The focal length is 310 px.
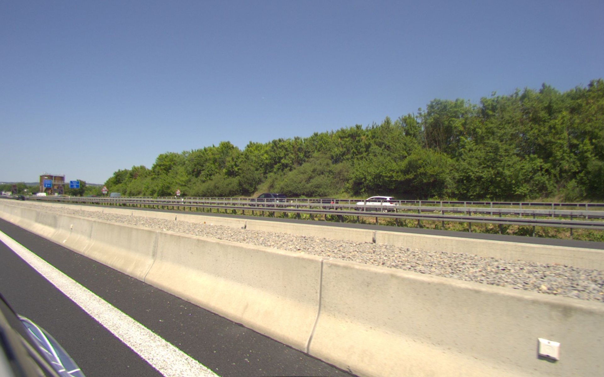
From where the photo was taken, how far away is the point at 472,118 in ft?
121

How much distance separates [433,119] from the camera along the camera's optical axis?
1657 inches

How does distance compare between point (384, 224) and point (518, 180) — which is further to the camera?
point (518, 180)

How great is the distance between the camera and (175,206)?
36.2 m

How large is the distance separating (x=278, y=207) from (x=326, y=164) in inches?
1003

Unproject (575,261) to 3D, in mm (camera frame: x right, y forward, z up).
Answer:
(3247, 3664, -842)

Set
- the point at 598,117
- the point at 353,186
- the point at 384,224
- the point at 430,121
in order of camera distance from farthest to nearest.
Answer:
the point at 353,186 → the point at 430,121 → the point at 598,117 → the point at 384,224

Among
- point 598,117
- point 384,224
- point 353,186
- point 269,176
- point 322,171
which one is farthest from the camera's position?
point 269,176

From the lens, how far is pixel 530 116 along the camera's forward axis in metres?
36.4

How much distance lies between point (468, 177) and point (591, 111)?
40.7 feet

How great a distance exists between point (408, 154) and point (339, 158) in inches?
553

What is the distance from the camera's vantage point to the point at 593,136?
99.1ft

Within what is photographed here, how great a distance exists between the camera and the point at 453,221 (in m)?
18.7

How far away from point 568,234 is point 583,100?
82.3 feet

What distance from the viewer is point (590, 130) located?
30.5m

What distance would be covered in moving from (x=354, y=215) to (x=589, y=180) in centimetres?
2530

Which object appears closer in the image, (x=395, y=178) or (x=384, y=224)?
(x=384, y=224)

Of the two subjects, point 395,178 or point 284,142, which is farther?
point 284,142

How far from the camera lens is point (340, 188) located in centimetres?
4800

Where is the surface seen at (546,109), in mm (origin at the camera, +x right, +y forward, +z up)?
(26031, 32824, 7927)

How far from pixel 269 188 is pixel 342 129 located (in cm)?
1689

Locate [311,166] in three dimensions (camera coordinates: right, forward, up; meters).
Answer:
(2.55, 54.98, 3.54)

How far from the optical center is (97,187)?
2360 inches
